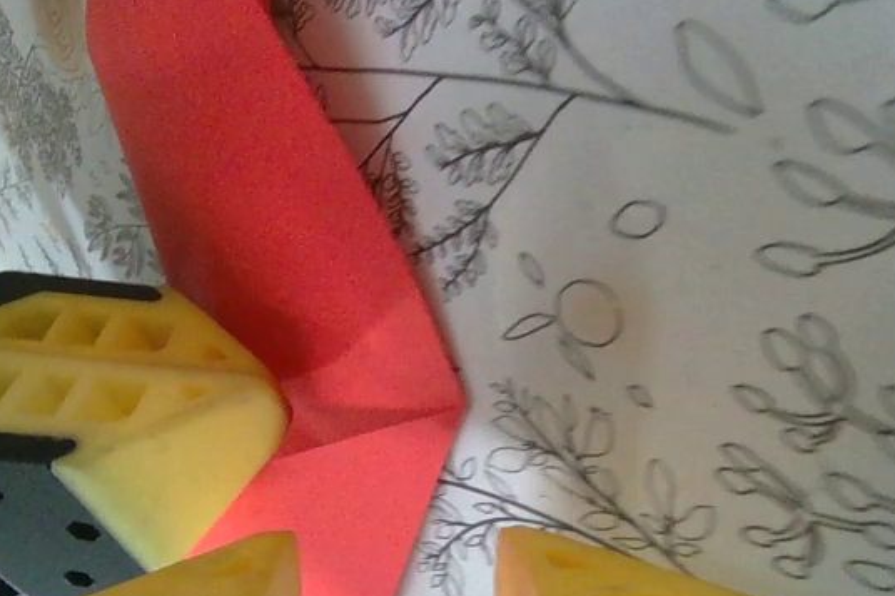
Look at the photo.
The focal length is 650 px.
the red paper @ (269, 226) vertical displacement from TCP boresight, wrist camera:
up 1.5 inches
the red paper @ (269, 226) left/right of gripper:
left
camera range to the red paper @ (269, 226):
4.5 inches
